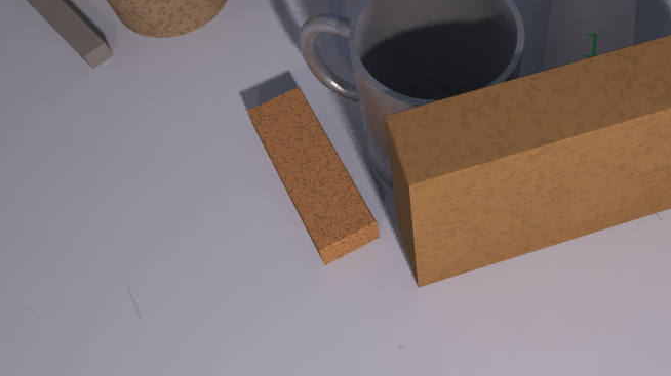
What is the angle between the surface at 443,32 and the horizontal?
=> About 90 deg.
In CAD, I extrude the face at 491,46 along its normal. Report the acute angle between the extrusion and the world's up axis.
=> About 90 deg.
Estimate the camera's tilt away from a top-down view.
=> About 28 deg.
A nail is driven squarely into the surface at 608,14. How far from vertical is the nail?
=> About 16 deg.
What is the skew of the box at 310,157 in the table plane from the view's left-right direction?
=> About 64 deg.
